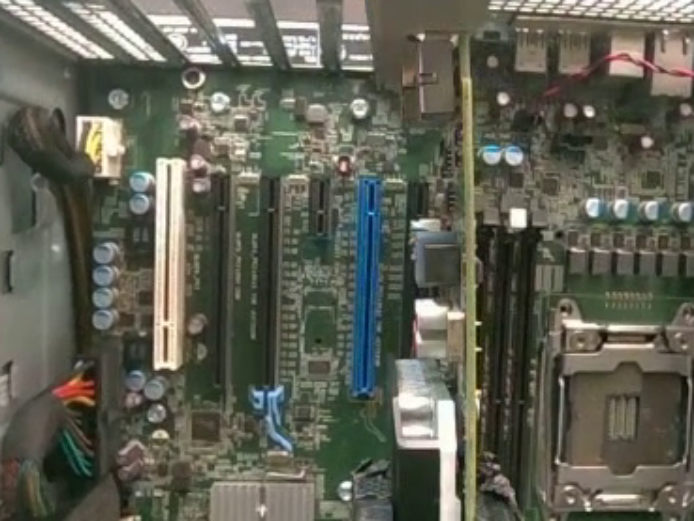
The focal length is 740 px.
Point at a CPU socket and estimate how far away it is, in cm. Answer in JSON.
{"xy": [623, 384], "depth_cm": 32.7}
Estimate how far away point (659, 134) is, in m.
0.322
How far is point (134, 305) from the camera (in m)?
0.311
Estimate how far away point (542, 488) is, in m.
0.326
